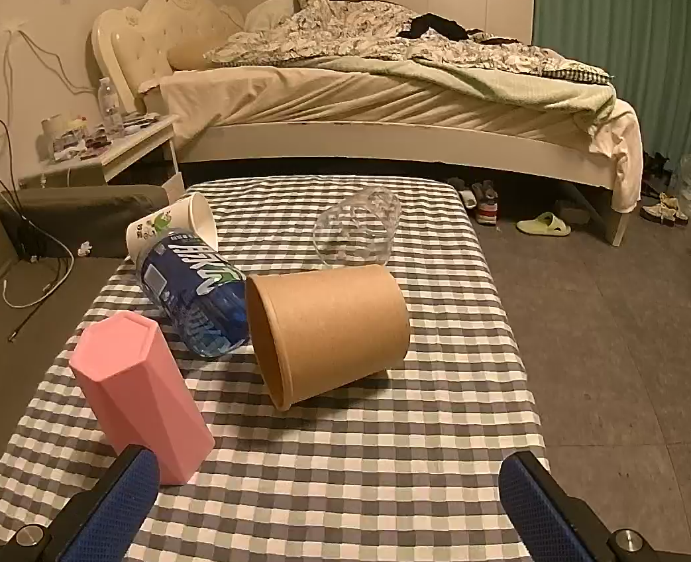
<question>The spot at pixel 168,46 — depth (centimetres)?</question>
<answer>157 centimeters</answer>
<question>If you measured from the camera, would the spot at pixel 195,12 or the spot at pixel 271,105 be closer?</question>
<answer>The spot at pixel 271,105</answer>
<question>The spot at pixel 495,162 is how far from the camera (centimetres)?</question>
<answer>139 centimeters</answer>
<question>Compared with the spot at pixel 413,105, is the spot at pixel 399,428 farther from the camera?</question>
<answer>No</answer>
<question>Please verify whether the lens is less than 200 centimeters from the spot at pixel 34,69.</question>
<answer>Yes</answer>
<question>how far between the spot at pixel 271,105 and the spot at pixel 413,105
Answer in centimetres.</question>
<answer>51 centimeters</answer>
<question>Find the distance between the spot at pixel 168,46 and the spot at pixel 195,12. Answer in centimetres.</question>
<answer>45 centimeters</answer>
